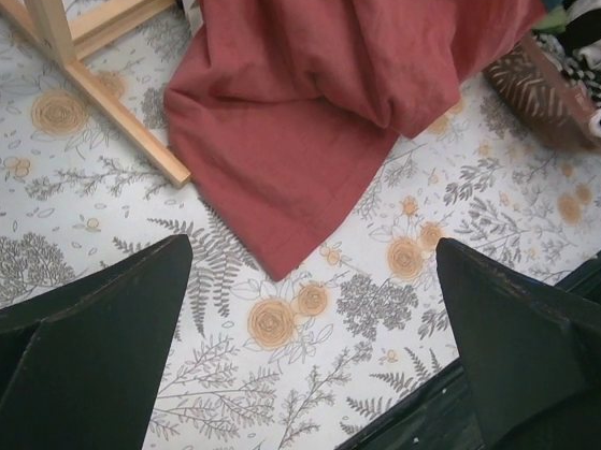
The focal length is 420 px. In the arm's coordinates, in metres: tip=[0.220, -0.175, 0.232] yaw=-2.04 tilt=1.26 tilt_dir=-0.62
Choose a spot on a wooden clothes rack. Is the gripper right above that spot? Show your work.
Wooden clothes rack: pixel (65, 42)
Going straight down, the gripper lands at: (206, 302)
Gap right in the image ≈ -0.124 m
Gap up in the image ≈ 0.168 m
Image right, in the arm's axes = (cos(yaw), sin(yaw)) = (cos(-2.04), sin(-2.04)) = (-0.452, -0.892)
Image up, in the arm's axes = (-sin(yaw), cos(yaw)) = (0.892, -0.452)
Move = gap right · image right + gap up · image up = -0.124 · (-0.452, -0.892) + 0.168 · (0.892, -0.452) = (0.206, 0.035) m
Goal = tip + move = (0.220, -0.175) + (0.206, 0.035) = (0.426, -0.140) m
Distance to move = √(0.206² + 0.035²) = 0.209 m
Lined up (within 0.02 m)? 0.209 ≥ 0.02, so no
